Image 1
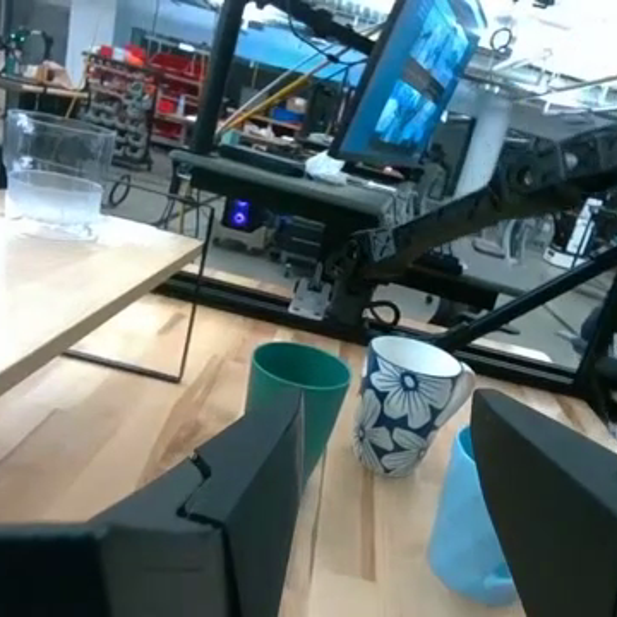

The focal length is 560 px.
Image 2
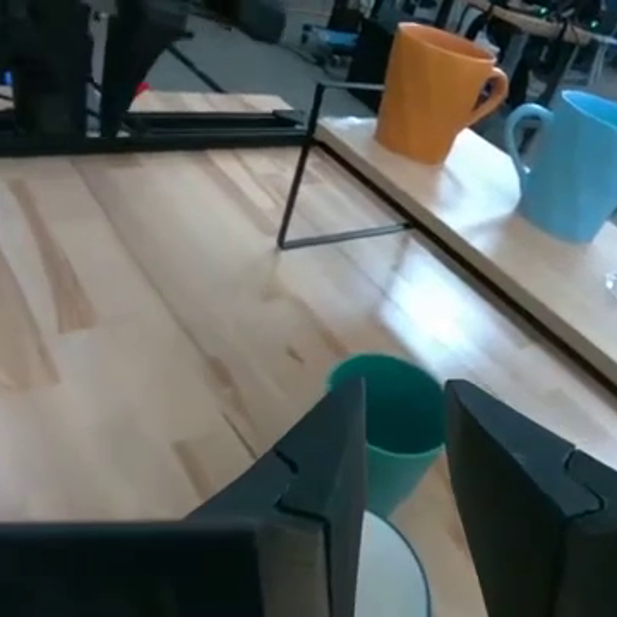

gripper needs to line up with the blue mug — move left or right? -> right
